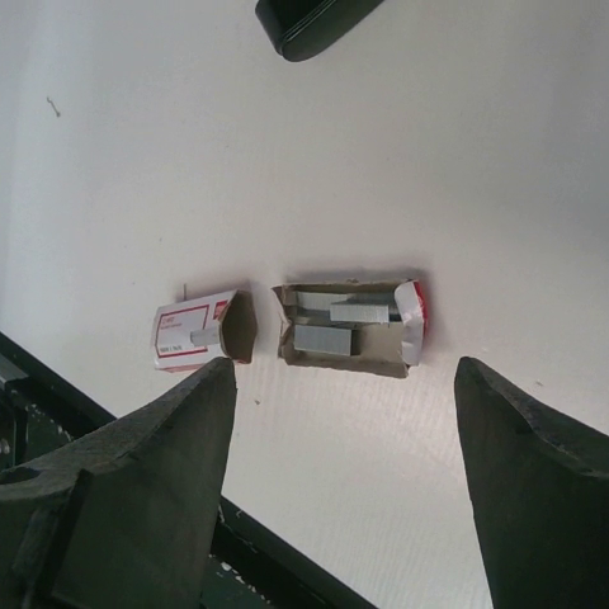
1. Which side of the fingers is the box located at (x=206, y=326) on, and how far over? A rough figure will do. Reply in plain English.
For the box located at (x=206, y=326): 0.07 m left.
2. how far forward must the claw go to be level with the box located at (x=206, y=326)
A rough figure will do. Reply in plain English.
The box located at (x=206, y=326) is 0.09 m ahead.
